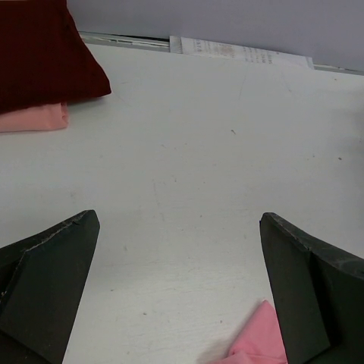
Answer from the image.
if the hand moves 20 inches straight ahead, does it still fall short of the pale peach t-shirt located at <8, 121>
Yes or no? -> No
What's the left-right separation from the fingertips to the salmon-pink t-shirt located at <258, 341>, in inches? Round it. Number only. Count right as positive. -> 4
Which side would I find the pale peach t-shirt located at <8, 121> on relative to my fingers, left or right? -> left
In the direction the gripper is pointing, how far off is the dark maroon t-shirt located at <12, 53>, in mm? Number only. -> 303
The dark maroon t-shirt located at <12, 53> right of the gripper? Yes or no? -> No
